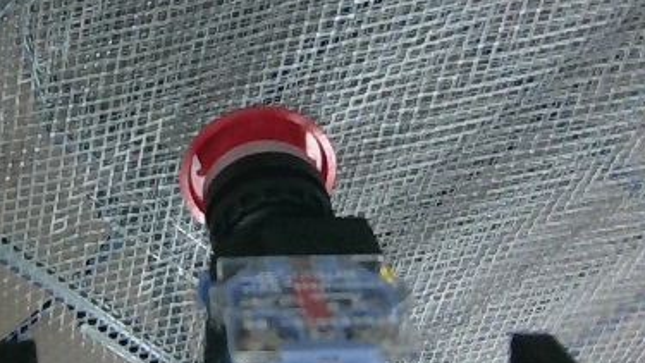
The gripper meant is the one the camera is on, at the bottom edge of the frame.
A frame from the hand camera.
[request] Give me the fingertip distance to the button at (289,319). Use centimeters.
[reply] 1.0
